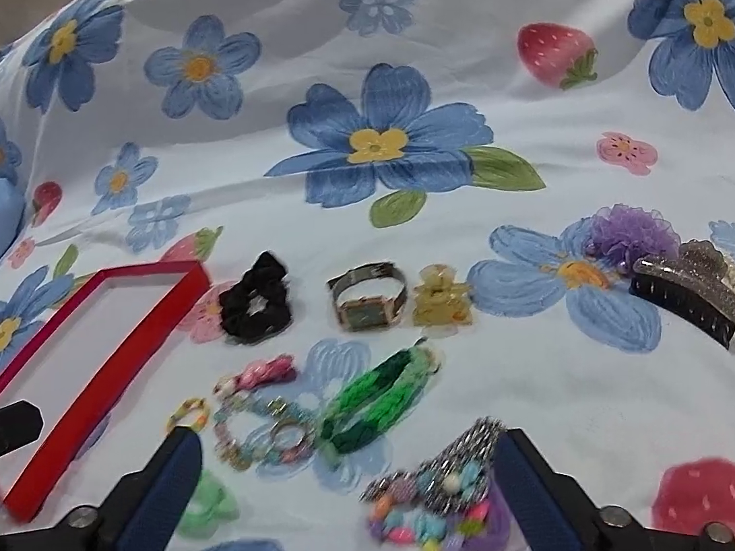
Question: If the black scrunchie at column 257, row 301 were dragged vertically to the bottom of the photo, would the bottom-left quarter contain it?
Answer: Yes

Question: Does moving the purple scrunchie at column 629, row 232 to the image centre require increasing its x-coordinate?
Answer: No

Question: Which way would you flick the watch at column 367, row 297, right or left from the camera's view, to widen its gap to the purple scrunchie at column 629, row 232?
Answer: Left

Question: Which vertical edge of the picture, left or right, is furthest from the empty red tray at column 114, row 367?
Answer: Right

